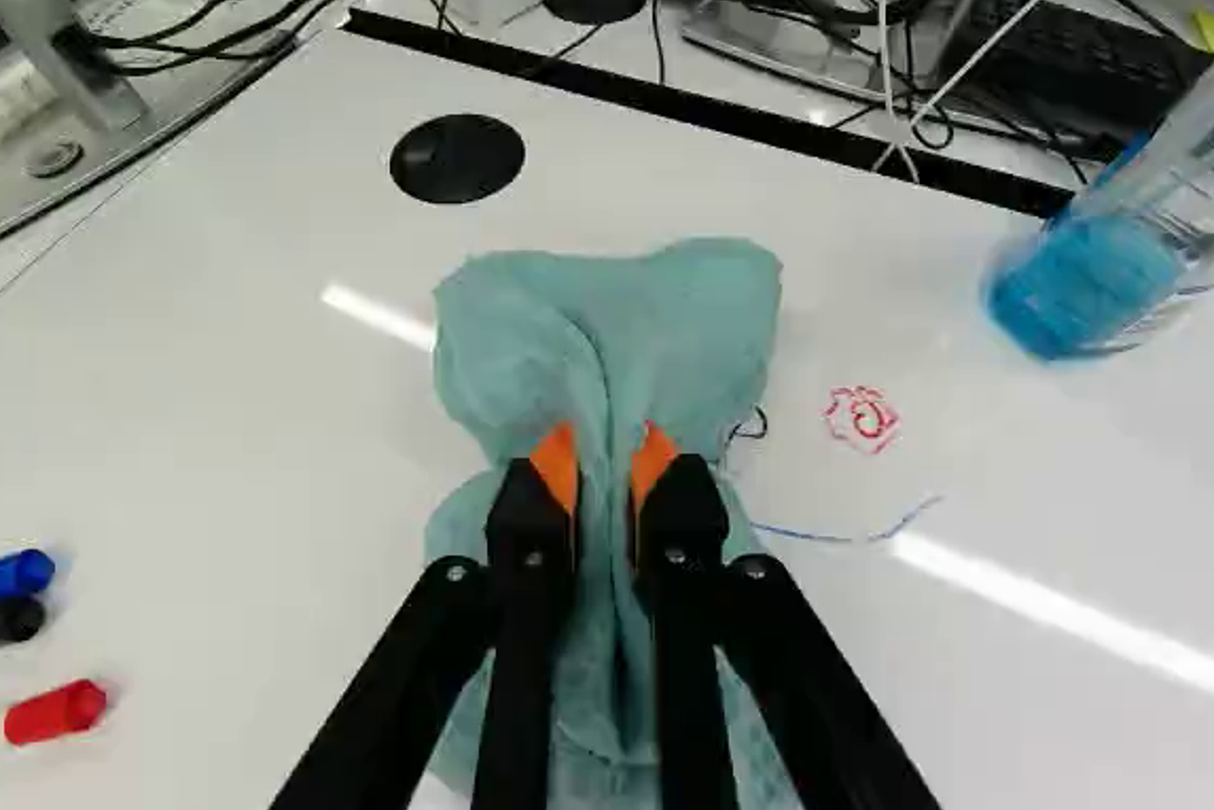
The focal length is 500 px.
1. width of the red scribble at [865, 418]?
Around 33 mm
